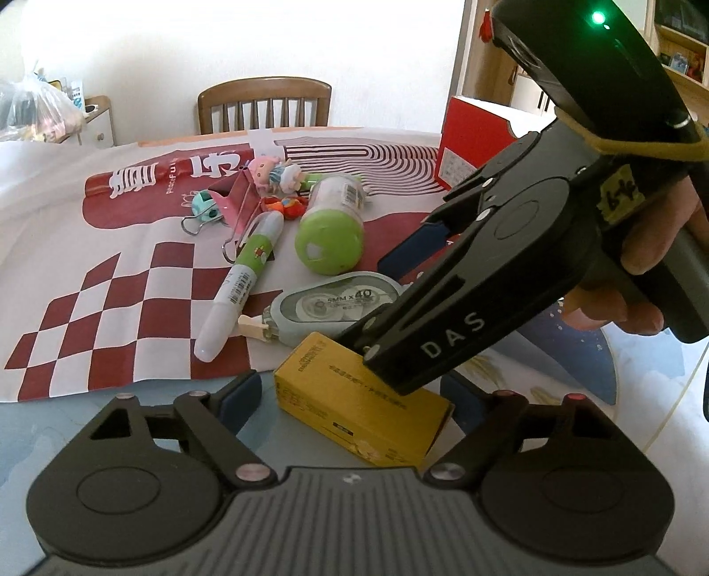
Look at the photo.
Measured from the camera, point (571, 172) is 0.078 m away.
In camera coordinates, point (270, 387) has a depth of 0.162 m.
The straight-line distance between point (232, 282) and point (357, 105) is 1.165 m.
